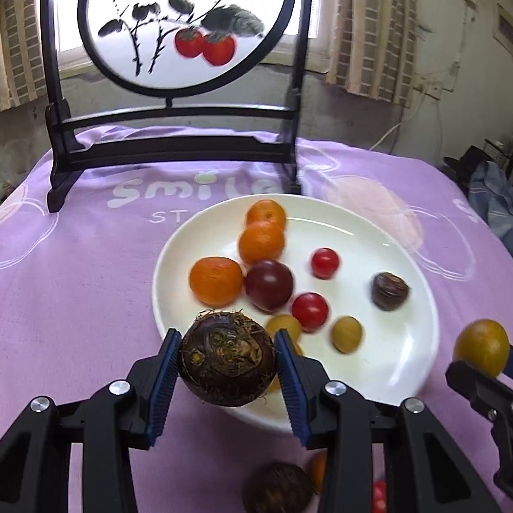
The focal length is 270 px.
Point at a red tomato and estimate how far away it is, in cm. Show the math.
Position in the image: (310, 308)
Endpoints: (297, 320), (324, 299)
Size in pixels = sqrt((324 - 297)^2 + (320 - 299)^2) = 34 px
True size ≈ 2.7 cm
Distance = focal length * true size / size in pixels = 270 * 2.7 / 34 = 21.4 cm
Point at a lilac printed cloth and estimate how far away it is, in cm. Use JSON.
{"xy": [44, 306], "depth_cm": 21.6}
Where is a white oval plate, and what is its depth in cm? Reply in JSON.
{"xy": [394, 358], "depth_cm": 19.3}
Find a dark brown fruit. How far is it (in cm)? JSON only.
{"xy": [229, 362], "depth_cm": 10.0}
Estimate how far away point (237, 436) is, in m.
0.16
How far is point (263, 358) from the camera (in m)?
0.10
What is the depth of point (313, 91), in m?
0.81
